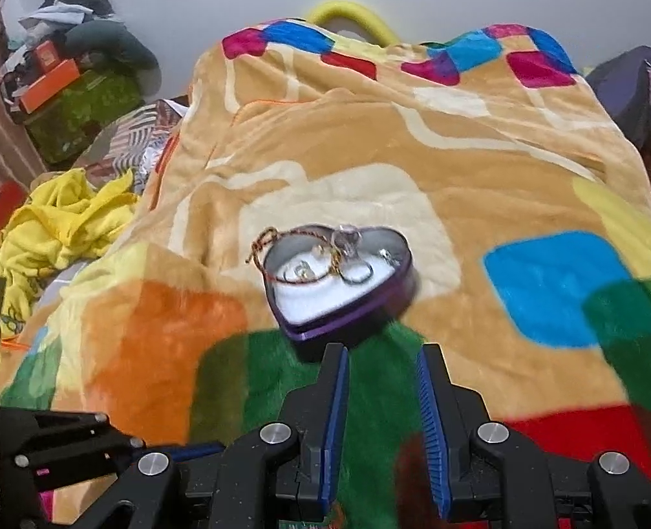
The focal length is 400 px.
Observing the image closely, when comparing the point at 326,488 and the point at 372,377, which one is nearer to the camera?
the point at 326,488

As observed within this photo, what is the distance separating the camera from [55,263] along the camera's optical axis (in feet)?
1.986

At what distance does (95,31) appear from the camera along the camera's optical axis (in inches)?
49.95

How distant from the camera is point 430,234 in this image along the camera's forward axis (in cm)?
29.5

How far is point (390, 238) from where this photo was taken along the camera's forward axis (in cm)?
26.5

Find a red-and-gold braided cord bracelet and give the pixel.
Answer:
[286, 242]

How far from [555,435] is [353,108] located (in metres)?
0.371

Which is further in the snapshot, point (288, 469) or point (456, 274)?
point (456, 274)

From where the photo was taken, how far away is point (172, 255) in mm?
316

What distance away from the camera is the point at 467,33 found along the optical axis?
0.683 m

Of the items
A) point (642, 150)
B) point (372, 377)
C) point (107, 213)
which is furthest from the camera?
point (642, 150)

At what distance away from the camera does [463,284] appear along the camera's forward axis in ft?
0.833

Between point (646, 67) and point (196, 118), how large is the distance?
1352mm

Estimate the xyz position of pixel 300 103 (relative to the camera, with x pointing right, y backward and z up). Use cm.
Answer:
(-4.4, -58.9, 25.0)

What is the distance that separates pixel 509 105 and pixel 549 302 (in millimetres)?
462

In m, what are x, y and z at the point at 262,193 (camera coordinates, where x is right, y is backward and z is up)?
(-0.062, -0.387, 0.070)

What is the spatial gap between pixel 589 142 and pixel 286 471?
0.569 meters

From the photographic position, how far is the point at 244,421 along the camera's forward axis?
22.2 cm
